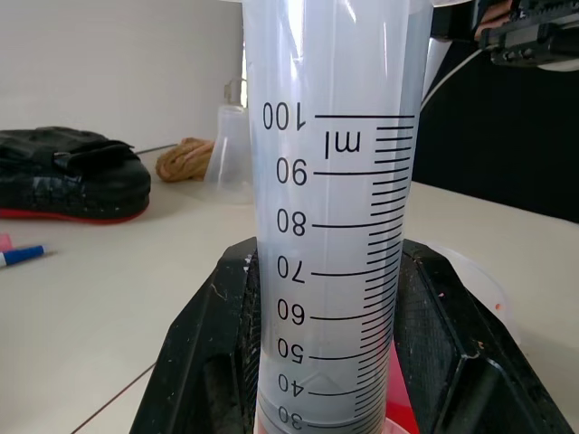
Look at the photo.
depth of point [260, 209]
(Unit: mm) About 76 mm
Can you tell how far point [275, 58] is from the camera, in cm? About 6.4 cm
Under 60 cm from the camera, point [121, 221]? Yes
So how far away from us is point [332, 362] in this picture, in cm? About 7.8 cm
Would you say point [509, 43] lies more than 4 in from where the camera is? Yes
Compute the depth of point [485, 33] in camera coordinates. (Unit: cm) About 20.6 cm
